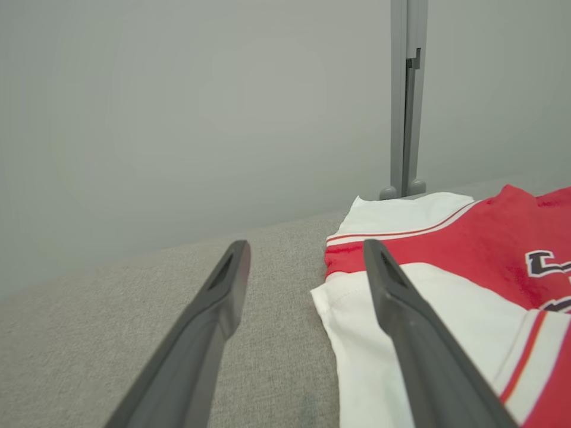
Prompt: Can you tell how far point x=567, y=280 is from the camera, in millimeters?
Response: 158 mm

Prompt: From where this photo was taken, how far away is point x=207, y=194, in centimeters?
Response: 59.1 cm

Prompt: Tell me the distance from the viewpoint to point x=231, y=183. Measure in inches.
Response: 23.1 in

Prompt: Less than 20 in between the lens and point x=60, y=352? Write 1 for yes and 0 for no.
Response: 1

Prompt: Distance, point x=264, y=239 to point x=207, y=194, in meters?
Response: 0.302 m

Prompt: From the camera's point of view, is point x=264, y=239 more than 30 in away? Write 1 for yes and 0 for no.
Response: 0

